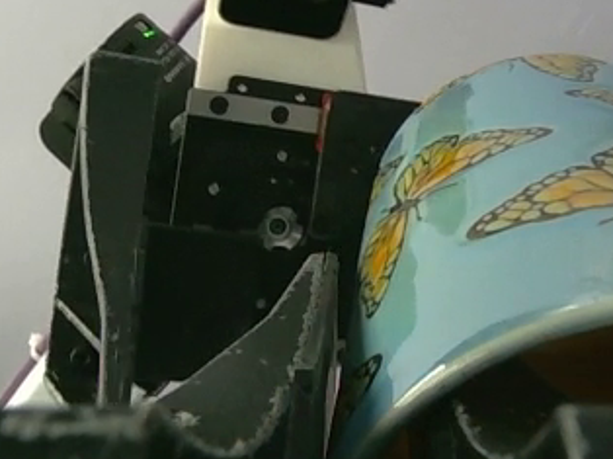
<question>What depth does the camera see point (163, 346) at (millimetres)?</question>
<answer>Point (163, 346) sits about 235 mm away.</answer>
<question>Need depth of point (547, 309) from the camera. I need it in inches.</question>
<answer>3.1 in from the camera.</answer>
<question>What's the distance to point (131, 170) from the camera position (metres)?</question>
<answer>About 0.219 m.</answer>
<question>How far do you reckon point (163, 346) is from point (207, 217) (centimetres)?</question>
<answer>Roughly 4.3 cm in a straight line.</answer>
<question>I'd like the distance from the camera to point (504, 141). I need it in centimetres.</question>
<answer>The depth is 11.7 cm.</answer>
